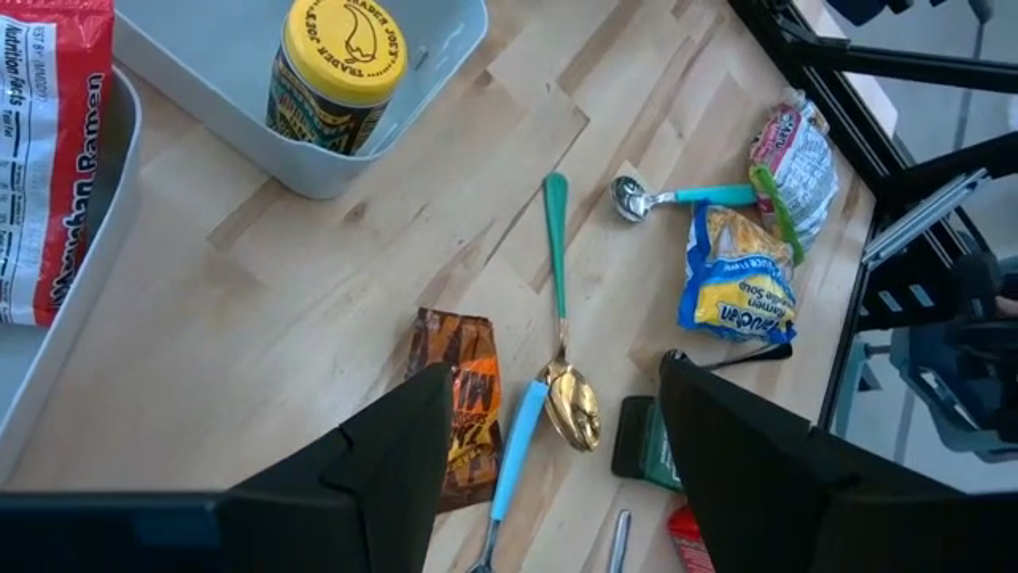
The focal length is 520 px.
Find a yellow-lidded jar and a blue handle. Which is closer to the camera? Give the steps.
Yellow-lidded jar: at (341, 56), depth ≈ 20.6 cm
Blue handle: at (528, 414), depth ≈ 32.8 cm
Comparison: 20.6 < 32.8
Closer to the camera: yellow-lidded jar
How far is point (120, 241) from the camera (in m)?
0.238
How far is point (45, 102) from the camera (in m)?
0.176
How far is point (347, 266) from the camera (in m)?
0.304
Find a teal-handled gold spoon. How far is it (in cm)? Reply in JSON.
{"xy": [570, 406], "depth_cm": 33.6}
